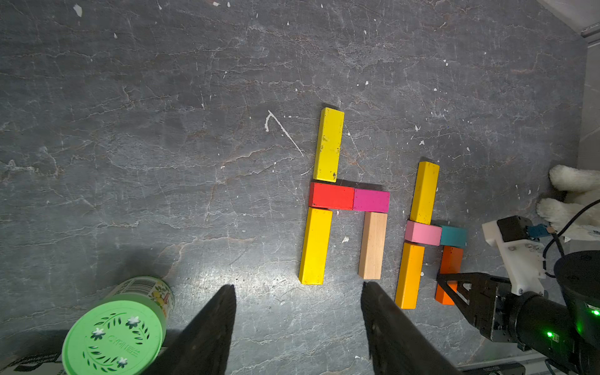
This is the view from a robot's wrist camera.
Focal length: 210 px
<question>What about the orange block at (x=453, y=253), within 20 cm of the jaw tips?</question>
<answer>Nope.</answer>
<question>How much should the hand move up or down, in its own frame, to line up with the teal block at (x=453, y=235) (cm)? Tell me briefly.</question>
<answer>It's 14.5 cm down.</answer>
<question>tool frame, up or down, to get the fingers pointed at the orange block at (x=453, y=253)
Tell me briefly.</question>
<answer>The gripper should go down.</answer>
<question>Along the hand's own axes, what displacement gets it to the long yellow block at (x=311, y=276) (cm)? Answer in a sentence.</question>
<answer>Shift 1.5 cm to the right, 13.4 cm down and 12.3 cm forward.</answer>
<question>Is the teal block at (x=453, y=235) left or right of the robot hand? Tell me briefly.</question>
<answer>The teal block at (x=453, y=235) lies to the gripper's right.</answer>
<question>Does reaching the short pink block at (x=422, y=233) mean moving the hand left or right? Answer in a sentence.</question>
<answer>To line up with the short pink block at (x=422, y=233), the gripper must shift right.</answer>
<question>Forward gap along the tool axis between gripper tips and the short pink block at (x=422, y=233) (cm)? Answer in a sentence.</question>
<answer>The axial distance from the jaws to the short pink block at (x=422, y=233) is 19.3 cm.</answer>
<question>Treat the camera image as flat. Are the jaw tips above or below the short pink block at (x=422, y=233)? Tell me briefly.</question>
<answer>The jaw tips appear below the short pink block at (x=422, y=233) in the camera image.</answer>
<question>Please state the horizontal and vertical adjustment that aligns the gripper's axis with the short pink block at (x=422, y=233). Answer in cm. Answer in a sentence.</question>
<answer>The gripper should go 19.0 cm to the right and 12.8 cm down.</answer>
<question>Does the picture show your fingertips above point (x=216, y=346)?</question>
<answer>Yep.</answer>
